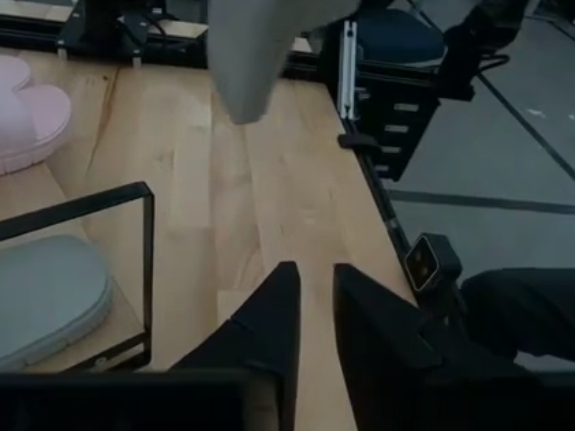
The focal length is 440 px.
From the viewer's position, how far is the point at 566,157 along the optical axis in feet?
8.677

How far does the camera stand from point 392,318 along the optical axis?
0.076 m

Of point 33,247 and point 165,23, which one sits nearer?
point 33,247

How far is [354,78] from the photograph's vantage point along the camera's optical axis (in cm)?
73.3

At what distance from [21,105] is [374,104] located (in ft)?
1.972

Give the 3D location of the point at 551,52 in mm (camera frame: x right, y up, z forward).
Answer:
(2490, 1542, 4189)

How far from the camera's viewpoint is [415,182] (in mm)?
2133

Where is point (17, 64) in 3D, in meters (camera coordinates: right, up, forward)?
(-0.312, 0.174, 0.496)

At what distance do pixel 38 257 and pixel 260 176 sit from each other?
301 millimetres

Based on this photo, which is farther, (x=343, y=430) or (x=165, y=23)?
(x=165, y=23)

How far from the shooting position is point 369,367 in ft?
0.258

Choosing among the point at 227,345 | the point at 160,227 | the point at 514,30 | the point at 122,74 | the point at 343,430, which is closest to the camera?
the point at 227,345

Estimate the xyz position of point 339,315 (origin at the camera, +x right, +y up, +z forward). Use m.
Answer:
(0.011, -0.022, 0.099)

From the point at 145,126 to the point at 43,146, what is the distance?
189 mm

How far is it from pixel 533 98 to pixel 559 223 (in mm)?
1481

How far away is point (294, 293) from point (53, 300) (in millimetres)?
263

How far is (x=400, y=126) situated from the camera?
87.2 cm

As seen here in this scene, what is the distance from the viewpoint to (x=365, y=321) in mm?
79

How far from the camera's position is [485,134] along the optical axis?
8.749ft

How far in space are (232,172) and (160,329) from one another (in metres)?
0.240

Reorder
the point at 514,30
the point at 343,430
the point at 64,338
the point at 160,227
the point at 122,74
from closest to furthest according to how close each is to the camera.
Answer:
the point at 64,338
the point at 343,430
the point at 160,227
the point at 122,74
the point at 514,30

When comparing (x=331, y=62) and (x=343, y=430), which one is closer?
(x=343, y=430)

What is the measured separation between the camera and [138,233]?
0.454 metres
